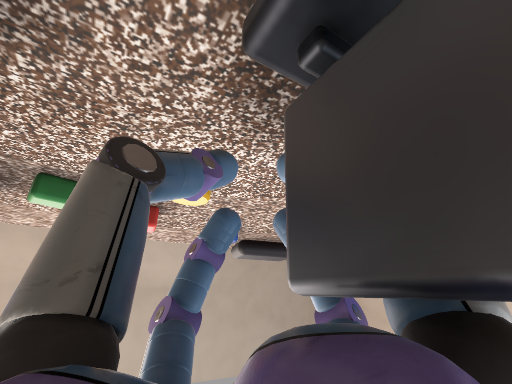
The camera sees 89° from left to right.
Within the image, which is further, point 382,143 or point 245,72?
point 245,72

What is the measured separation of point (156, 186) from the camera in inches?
3.65

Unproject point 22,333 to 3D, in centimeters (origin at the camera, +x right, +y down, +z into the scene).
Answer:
(-4.1, 2.5, 4.5)

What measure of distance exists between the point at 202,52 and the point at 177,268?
2912mm

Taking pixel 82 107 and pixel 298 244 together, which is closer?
pixel 298 244

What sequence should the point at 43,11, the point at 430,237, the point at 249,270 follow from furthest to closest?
the point at 249,270 → the point at 43,11 → the point at 430,237

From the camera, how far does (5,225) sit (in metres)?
2.17

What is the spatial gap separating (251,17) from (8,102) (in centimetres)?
16.3

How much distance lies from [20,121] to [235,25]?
0.537 ft

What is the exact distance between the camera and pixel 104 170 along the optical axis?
0.260ft

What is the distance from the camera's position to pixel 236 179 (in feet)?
0.83

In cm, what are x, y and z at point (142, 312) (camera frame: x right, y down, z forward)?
(-108.9, 115.6, 248.4)

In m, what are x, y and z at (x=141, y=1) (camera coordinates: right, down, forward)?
(-0.044, -0.073, 0.100)

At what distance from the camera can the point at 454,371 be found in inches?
1.10

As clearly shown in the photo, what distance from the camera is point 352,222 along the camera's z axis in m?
0.05

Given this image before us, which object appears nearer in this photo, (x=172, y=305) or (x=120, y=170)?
(x=120, y=170)

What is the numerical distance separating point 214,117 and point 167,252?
2.85 metres

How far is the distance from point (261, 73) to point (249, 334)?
329.5 cm

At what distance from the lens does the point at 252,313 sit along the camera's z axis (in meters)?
3.06

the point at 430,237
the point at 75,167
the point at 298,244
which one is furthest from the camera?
the point at 75,167

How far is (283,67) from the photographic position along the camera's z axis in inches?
3.70

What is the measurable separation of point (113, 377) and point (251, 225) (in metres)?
0.38

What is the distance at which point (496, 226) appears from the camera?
1.31 inches
